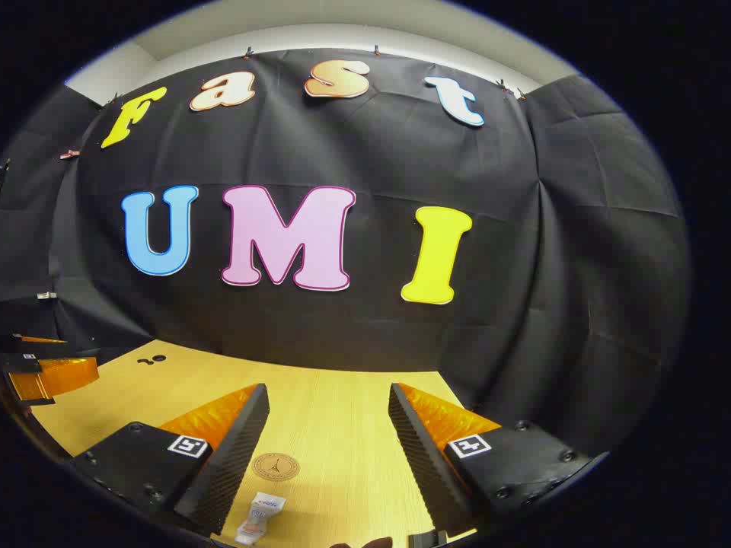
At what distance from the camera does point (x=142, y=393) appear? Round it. 36 cm.
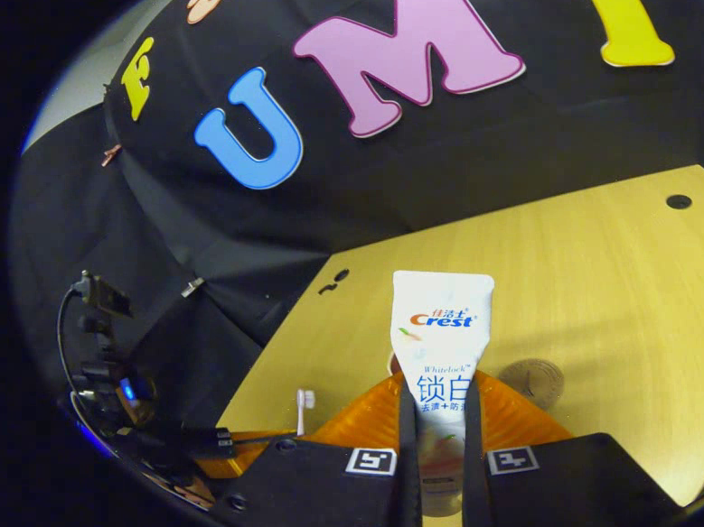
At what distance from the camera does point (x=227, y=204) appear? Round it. 94 cm.
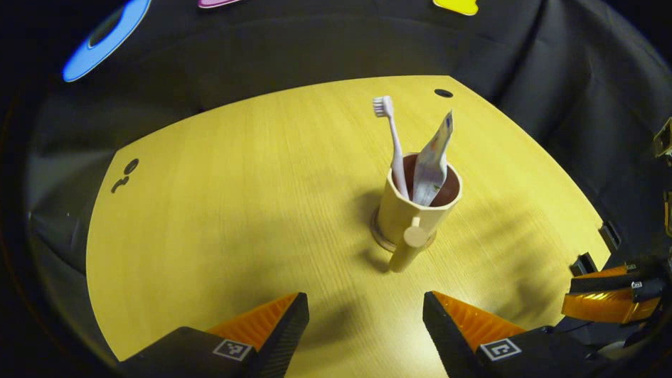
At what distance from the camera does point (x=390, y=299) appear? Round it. 23 cm.
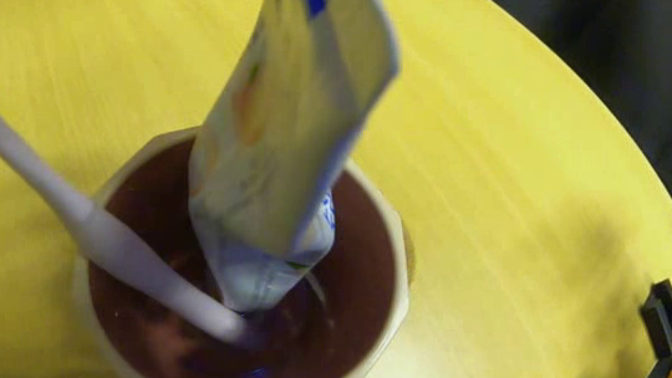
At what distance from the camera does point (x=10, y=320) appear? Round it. 15 cm.
